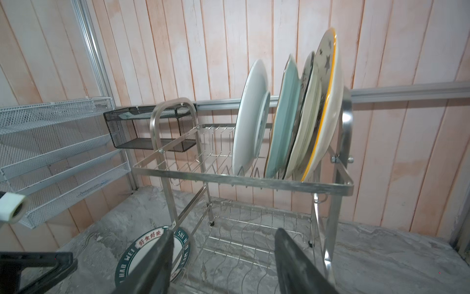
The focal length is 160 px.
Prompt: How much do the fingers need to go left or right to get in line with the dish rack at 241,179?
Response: About 0.8 inches right.

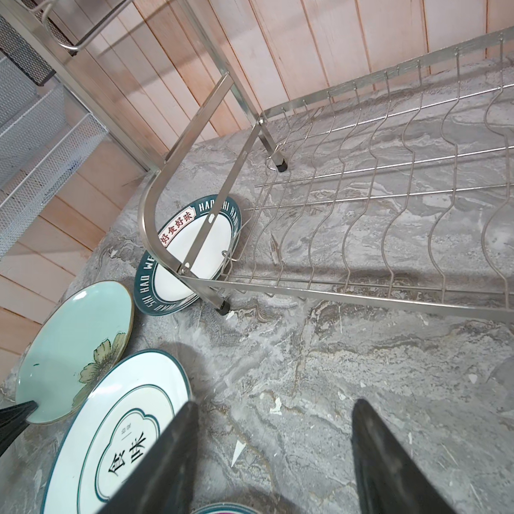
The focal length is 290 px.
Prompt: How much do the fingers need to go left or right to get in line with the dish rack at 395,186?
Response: About 5.2 inches right.

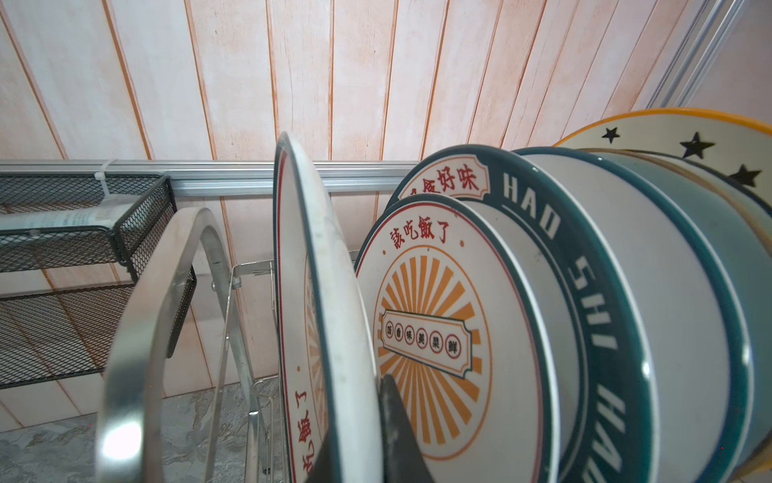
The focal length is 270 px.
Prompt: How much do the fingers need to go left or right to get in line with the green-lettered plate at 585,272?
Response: About 2.8 inches right.

